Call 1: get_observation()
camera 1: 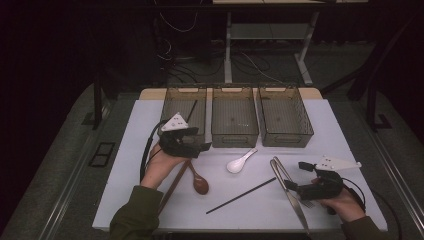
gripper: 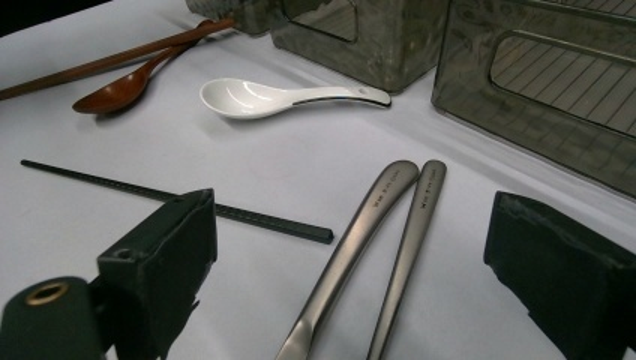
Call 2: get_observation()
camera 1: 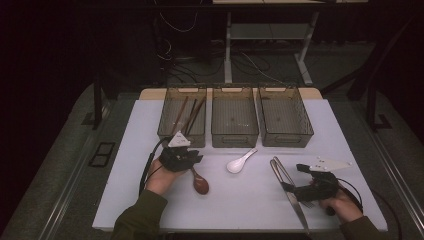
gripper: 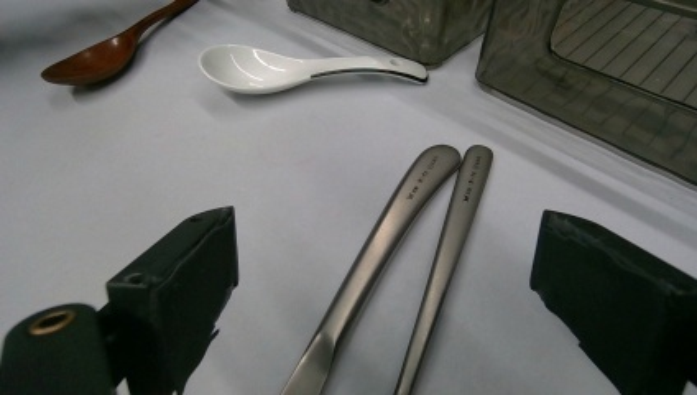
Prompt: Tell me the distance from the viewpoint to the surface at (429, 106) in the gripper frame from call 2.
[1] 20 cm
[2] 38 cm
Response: 1

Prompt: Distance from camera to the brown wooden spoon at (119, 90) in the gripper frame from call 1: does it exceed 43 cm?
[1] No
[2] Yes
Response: 1

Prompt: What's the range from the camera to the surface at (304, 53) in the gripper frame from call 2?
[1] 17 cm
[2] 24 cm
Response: 2

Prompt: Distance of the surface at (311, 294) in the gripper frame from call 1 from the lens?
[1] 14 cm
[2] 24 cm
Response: 1

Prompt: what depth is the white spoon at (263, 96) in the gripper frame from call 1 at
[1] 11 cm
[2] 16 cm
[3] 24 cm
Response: 3

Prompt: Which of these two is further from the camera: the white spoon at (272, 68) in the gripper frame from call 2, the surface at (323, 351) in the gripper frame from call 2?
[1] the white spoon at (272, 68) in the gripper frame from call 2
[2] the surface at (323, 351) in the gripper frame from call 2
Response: 1

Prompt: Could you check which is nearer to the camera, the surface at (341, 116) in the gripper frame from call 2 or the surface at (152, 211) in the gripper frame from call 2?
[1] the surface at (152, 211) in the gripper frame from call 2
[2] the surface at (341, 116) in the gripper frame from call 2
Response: 1

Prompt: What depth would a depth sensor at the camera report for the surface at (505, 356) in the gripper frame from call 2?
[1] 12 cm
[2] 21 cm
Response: 1

